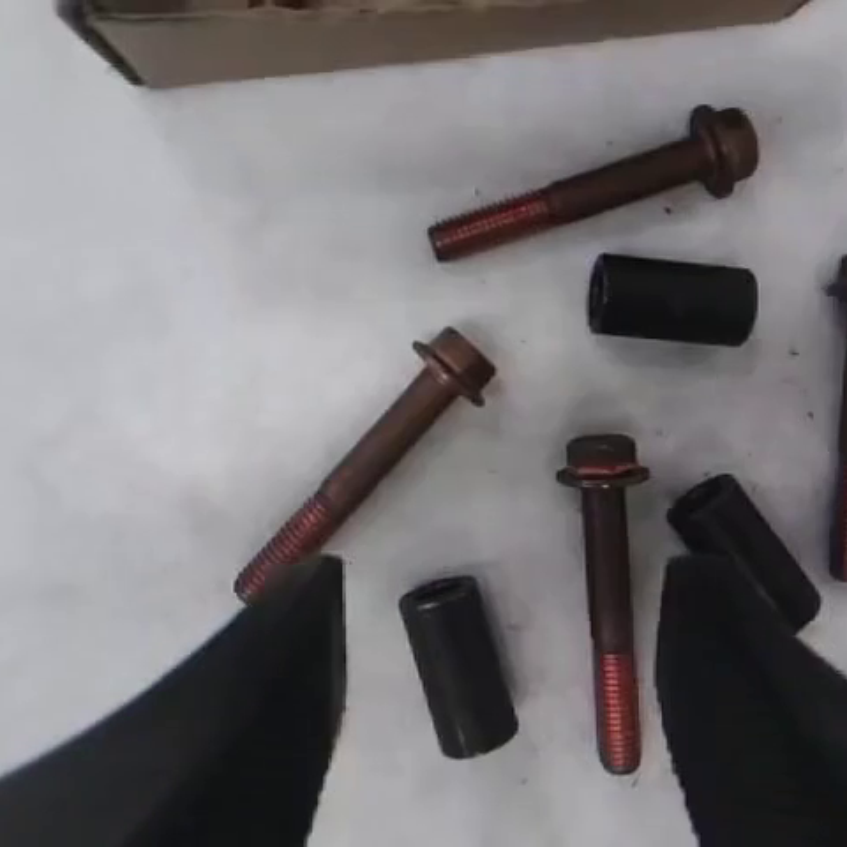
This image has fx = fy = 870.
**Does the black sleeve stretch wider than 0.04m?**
Nope

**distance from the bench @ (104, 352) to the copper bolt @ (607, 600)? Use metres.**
0.122m

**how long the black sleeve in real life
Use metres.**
0.037m

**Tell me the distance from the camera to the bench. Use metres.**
0.191m

